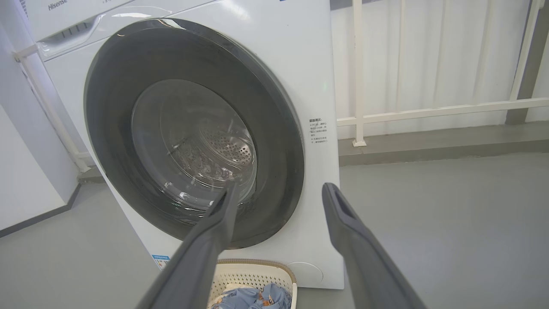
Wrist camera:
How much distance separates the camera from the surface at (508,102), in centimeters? 103.9
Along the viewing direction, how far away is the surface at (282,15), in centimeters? 31.2
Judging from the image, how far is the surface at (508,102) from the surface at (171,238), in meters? 1.672
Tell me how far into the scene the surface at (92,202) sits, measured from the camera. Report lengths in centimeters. 142.1
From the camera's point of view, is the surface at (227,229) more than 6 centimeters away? Yep.
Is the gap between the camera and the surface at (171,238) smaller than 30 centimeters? Nope.
